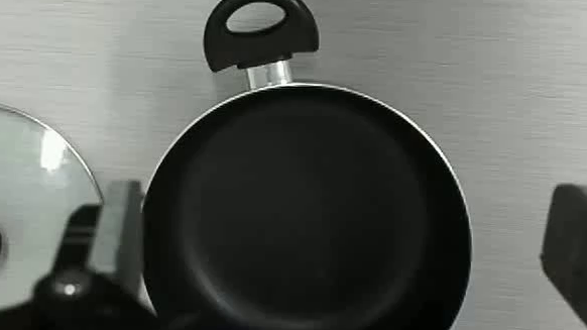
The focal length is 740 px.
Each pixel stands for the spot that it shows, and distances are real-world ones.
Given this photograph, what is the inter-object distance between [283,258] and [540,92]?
0.833 ft

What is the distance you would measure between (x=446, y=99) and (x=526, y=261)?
154 mm

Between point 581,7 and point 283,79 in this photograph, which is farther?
point 581,7

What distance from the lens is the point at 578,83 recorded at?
637mm

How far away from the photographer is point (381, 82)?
64.2 cm

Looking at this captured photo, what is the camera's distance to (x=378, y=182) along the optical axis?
0.63 m

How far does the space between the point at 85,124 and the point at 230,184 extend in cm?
14.5

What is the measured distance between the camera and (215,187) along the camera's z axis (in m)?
0.64

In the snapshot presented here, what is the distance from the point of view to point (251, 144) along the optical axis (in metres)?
0.64

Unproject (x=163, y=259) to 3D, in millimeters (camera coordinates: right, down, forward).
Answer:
(-106, 77, 600)

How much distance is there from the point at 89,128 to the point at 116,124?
26mm

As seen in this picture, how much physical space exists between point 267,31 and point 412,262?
222mm

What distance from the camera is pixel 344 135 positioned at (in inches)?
24.72

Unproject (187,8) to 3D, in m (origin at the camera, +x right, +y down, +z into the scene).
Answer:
(-0.094, -0.138, 0.639)

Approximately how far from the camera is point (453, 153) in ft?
2.13

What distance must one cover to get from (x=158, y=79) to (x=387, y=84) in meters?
0.20

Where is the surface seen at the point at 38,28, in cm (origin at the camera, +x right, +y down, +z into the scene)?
(-23.1, -12.3, 64.4)

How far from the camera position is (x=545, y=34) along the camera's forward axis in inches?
24.89

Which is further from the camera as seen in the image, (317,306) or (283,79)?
(317,306)

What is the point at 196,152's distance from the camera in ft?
1.98

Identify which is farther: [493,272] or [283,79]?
[493,272]
